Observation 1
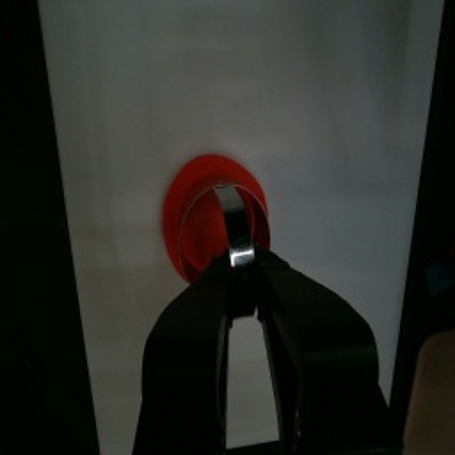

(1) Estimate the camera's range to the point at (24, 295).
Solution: 0.21 metres
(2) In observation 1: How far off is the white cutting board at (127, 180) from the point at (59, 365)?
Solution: 0.13 metres
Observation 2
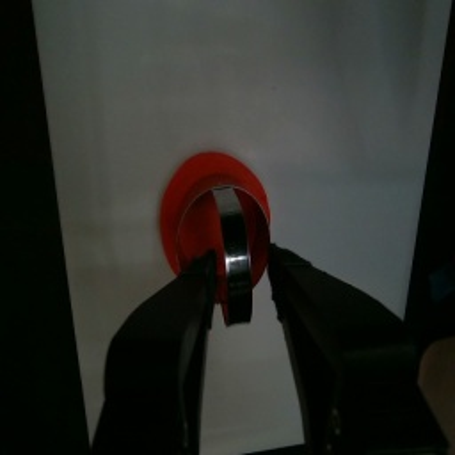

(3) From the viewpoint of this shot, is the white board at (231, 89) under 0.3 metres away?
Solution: Yes
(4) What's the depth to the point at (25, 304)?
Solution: 0.20 metres
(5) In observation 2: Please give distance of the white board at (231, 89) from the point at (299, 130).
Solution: 0.06 metres
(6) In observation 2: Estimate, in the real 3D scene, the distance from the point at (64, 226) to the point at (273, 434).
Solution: 0.23 metres
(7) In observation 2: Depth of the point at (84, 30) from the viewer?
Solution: 0.17 metres
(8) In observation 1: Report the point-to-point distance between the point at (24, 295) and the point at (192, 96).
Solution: 0.17 metres
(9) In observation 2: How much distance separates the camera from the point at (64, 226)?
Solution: 0.19 metres
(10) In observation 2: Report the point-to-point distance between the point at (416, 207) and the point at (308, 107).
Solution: 0.12 metres
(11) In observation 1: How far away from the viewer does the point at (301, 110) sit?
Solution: 0.21 metres
